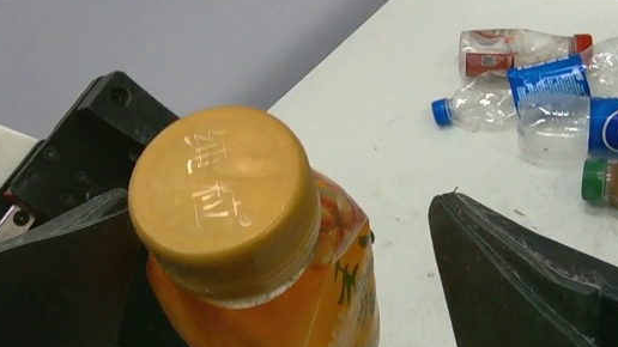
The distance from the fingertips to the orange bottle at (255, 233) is 5.4 cm.
